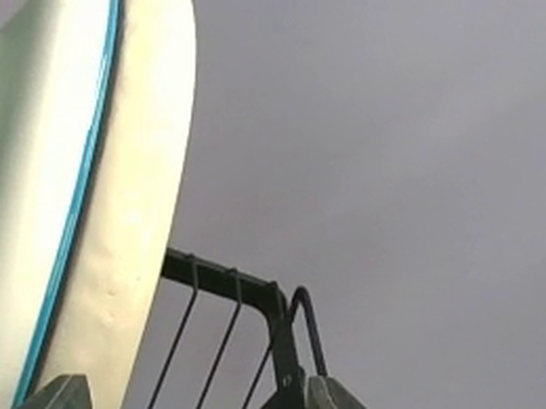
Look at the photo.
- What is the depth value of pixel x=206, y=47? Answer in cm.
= 48.8
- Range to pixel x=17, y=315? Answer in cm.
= 15.4
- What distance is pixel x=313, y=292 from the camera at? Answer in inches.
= 21.8
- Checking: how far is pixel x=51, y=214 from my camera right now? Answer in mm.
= 160
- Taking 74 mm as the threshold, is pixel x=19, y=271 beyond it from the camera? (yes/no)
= yes
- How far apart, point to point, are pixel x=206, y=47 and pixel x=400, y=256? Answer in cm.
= 17.9
